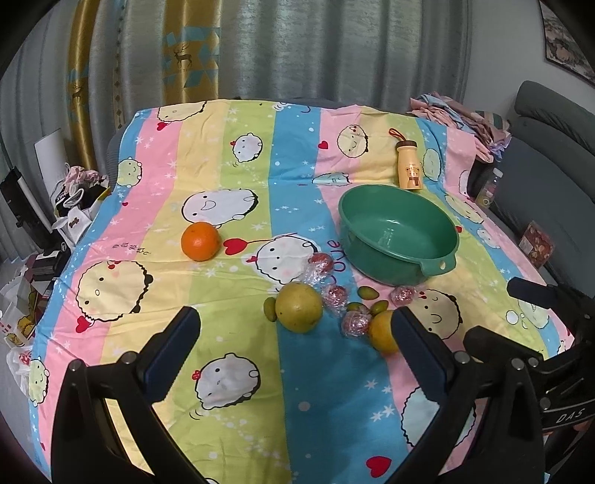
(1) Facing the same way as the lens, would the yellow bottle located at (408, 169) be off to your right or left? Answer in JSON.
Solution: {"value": "right"}
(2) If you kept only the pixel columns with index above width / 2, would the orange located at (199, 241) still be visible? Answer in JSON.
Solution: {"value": "no"}
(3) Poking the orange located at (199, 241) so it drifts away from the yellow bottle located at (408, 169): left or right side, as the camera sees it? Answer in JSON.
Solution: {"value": "right"}
